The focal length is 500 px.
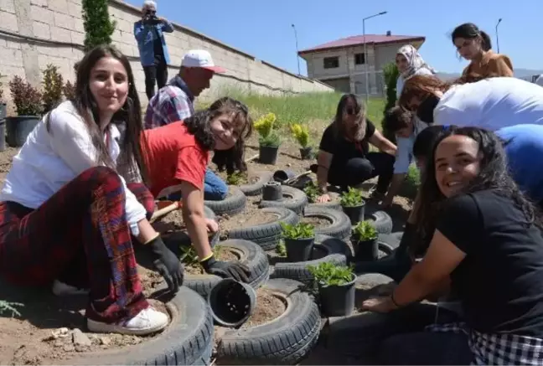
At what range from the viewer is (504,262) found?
189 cm

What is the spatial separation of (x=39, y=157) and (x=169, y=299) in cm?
89

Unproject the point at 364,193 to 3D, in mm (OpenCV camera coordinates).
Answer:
(1104, 129, 5953)

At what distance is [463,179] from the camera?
6.81 ft

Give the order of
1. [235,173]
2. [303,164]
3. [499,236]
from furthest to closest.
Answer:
1. [303,164]
2. [235,173]
3. [499,236]

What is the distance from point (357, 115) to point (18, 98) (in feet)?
13.5

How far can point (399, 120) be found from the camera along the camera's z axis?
4910 mm

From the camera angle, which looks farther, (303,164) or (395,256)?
(303,164)

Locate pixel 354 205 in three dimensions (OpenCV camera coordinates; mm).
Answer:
(772, 210, 4668)

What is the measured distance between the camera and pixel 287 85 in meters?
23.2

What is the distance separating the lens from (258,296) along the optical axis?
2926 millimetres

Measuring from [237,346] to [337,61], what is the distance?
139 feet

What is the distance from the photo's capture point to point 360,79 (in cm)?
4150

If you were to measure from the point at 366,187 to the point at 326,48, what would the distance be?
38.4m

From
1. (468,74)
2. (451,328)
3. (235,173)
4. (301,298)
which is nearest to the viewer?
(451,328)

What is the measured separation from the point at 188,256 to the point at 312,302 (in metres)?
0.81

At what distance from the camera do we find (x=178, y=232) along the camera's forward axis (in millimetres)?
3373

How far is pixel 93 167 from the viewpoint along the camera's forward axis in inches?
84.0

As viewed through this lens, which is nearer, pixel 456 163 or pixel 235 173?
pixel 456 163

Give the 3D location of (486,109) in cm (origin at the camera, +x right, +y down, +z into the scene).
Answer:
(115, -39, 269)

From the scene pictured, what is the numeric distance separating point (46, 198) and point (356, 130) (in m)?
3.65

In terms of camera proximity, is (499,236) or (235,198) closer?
(499,236)

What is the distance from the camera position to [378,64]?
137ft
